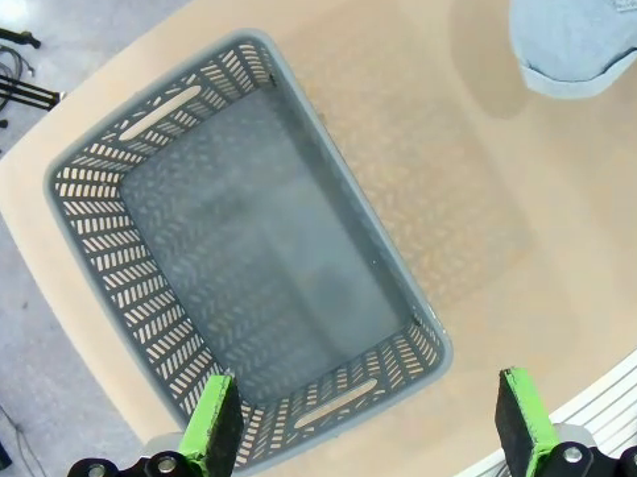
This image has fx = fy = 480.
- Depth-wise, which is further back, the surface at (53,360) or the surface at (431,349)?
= surface at (53,360)
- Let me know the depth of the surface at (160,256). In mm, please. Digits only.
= 474
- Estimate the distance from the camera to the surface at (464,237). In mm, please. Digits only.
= 459
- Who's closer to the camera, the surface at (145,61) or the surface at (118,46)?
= surface at (145,61)
